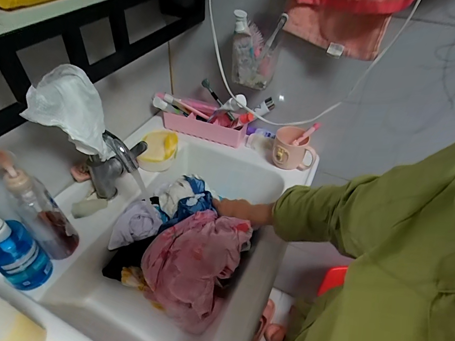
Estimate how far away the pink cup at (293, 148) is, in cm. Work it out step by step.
Endpoints: (271, 153), (316, 153)
Physical size ≈ 11.7 cm
Apparent size = 316 − 271 = 45 px
Focal length ≈ 270 px
Depth = focal length × physical size ÷ apparent size = 270 × 11.7 ÷ 45 = 70.2 cm
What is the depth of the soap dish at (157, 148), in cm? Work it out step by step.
Endpoints: (158, 130), (158, 172)
Physical size ≈ 11.5 cm
Apparent size = 172 − 130 = 42 px
Depth = focal length × physical size ÷ apparent size = 270 × 11.5 ÷ 42 = 73.9 cm
